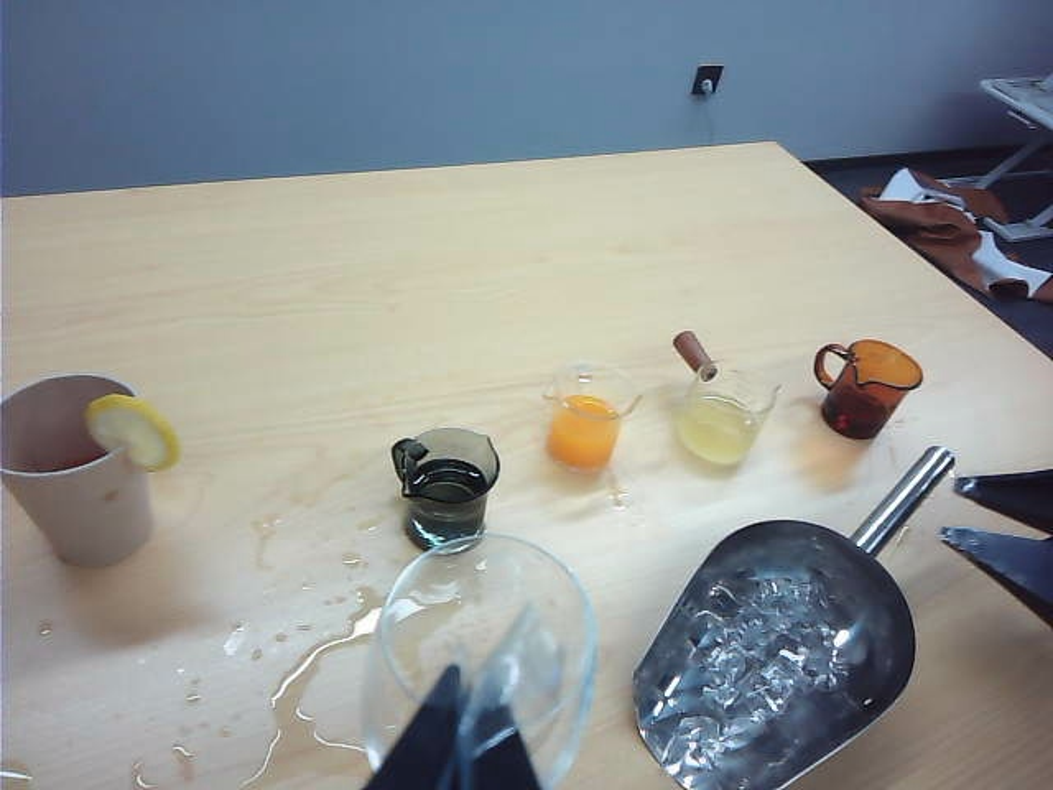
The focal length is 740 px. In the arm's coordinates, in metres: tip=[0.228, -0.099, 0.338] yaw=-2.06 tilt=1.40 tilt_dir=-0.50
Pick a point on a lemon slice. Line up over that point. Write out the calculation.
Lemon slice: at (140, 432)
Going straight down, the gripper lands: below the picture
Gap right in the picture ≈ -0.181 m
Gap up in the picture ≈ 0.230 m
Picture right, in the arm's axes = (cos(yaw), sin(yaw)) = (cos(-2.06), sin(-2.06)) = (-0.470, -0.883)
Picture up, in the arm's axes = (-sin(yaw), cos(yaw)) = (0.883, -0.470)
Move = gap right * picture right + gap up * picture up = -0.181 * (-0.470, -0.883) + 0.230 * (0.883, -0.470) = (0.288, 0.052) m
New position = tip + move = (0.228, -0.099) + (0.288, 0.052) = (0.516, -0.047) m
Length of the move = sqrt(0.288^2 + 0.052^2) = 0.293 m
Lined up before the move (within 0.02 m)? 0.293 >= 0.02, so no
